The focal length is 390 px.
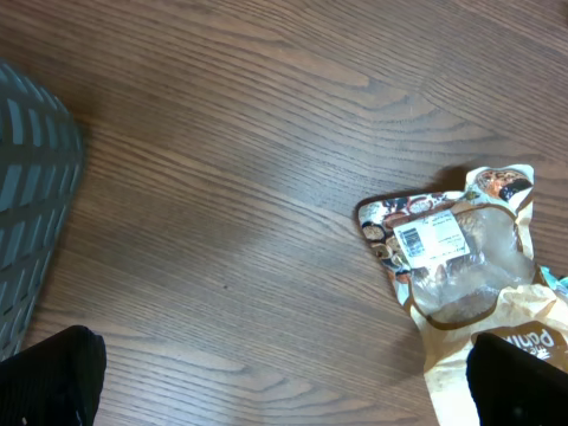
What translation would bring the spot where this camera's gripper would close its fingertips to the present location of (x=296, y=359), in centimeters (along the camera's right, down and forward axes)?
(1.3, 10.5, 26.9)

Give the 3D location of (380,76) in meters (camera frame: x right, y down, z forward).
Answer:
(0.085, -0.121, 0.340)

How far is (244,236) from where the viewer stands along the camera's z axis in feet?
1.13

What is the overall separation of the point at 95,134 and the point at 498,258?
0.36m

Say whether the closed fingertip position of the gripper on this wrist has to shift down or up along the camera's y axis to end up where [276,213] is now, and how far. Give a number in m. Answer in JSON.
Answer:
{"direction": "up", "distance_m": 0.034}

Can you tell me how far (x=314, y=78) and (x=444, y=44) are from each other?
0.402 ft

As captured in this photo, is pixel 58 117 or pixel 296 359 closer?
pixel 58 117

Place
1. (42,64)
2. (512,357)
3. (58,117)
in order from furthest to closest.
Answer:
1. (42,64)
2. (58,117)
3. (512,357)

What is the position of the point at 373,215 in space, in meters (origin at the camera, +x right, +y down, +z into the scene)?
(0.077, 0.003, 0.332)

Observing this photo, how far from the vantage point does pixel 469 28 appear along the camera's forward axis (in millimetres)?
343

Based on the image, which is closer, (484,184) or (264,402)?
(484,184)

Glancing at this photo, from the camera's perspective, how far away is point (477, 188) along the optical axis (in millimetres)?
319

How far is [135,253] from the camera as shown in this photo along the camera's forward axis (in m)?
0.34

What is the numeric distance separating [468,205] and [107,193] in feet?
1.00

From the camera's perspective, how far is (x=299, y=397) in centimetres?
36.9

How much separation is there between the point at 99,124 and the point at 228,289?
180 mm

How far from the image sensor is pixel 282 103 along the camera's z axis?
1.097 feet

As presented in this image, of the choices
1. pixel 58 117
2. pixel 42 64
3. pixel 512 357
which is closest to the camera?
pixel 512 357

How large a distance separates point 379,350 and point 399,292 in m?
0.06

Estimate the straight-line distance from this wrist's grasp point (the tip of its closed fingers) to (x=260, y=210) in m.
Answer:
0.25

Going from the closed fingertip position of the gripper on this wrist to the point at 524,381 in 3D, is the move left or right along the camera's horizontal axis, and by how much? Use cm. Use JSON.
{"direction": "right", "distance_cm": 4.9}

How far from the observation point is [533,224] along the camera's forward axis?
0.37m

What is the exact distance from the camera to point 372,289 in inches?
14.27

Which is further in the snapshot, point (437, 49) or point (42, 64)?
point (437, 49)

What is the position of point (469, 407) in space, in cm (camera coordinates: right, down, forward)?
(14.8, 15.6, 30.4)

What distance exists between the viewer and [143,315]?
13.59 inches

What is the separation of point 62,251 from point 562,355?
0.42 meters
